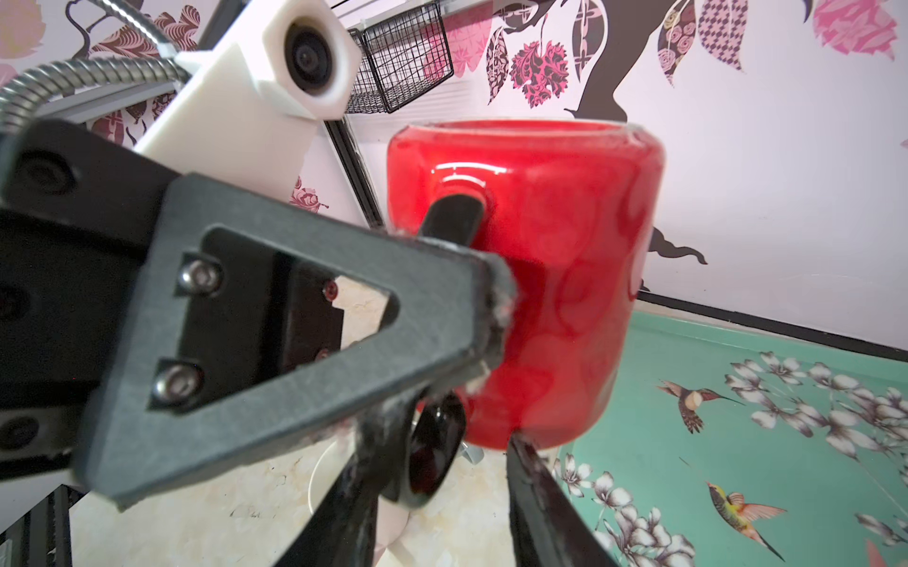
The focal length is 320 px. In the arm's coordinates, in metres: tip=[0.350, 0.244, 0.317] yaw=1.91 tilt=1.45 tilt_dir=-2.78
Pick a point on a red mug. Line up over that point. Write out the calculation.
Red mug: pixel (563, 180)
Going straight down, the gripper lands at: (437, 450)
Offset right in the picture ≈ 0.045 m
Offset up in the picture ≈ 0.018 m
Picture right, in the arm's axes = (cos(yaw), sin(yaw)) = (cos(1.91), sin(1.91)) = (-0.333, 0.943)
Picture up, in the arm's axes = (-sin(yaw), cos(yaw)) = (-0.943, -0.333)
Move = offset right · picture right + offset up · picture up = 0.045 · (-0.333, 0.943) + 0.018 · (-0.943, -0.333) = (-0.032, 0.036) m
Target = tip + move = (0.350, 0.244) + (-0.032, 0.036) = (0.318, 0.280) m
Length of the move = √((-0.032)² + 0.036²) = 0.048 m
Lined up to begin with (within 0.02 m)? 0.048 ≥ 0.02, so no
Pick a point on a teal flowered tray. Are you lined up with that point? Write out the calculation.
Teal flowered tray: pixel (739, 461)
Going straight down, the gripper lands at: (437, 450)
Offset right in the picture ≈ 0.230 m
Offset up in the picture ≈ 0.105 m (as if seen from straight overhead; perspective puts the point's pixel below the landing spot)
Picture right, in the arm's axes = (cos(yaw), sin(yaw)) = (cos(1.91), sin(1.91)) = (-0.333, 0.943)
Picture up, in the arm's axes = (-sin(yaw), cos(yaw)) = (-0.943, -0.333)
Move = offset right · picture right + offset up · picture up = 0.230 · (-0.333, 0.943) + 0.105 · (-0.943, -0.333) = (-0.176, 0.182) m
Target = tip + move = (0.350, 0.244) + (-0.176, 0.182) = (0.174, 0.426) m
Length of the move = √((-0.176)² + 0.182²) = 0.253 m
Lined up (within 0.02 m)? 0.253 ≥ 0.02, so no
